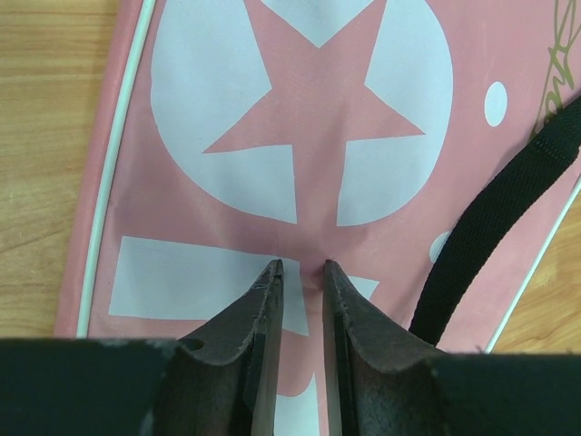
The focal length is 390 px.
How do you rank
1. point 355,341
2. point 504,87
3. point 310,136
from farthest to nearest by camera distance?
point 504,87 > point 310,136 > point 355,341

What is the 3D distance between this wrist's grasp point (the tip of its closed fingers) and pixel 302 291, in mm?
20

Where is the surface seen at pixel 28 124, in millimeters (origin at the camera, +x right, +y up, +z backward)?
(-81, 29, -124)

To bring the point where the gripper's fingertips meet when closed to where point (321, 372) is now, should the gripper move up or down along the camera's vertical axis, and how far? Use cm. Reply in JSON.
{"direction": "down", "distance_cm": 5.1}

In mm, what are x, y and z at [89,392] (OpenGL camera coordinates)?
(-16, -14, -31)

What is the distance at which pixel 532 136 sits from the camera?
193mm

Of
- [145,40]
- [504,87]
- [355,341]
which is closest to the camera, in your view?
[355,341]

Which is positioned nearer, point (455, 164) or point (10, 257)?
point (10, 257)

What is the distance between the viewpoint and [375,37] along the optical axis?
0.489 ft

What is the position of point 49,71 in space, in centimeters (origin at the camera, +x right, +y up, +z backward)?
(-7.4, 4.5, -12.3)

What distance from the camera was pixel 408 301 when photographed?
0.626ft

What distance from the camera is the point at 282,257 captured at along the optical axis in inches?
6.29

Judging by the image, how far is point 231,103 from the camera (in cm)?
13.7

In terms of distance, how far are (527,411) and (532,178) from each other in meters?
0.194

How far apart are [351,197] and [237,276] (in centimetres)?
5.6

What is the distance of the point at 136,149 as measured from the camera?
0.131 m

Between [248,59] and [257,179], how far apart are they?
0.042m

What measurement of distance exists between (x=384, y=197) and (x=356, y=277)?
0.123ft

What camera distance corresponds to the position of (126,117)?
12.8 cm

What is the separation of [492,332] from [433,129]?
5.15 inches

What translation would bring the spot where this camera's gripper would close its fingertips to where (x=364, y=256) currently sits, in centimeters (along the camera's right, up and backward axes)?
(2.8, 0.2, -2.3)

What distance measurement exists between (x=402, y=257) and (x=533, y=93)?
10.4 cm

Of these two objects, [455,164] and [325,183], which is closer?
[325,183]

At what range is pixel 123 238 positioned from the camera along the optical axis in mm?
136

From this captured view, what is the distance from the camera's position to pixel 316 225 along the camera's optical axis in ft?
0.526

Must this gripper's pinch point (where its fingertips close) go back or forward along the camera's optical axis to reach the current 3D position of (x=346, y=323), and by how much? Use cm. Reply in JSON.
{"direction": "back", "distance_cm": 6.2}
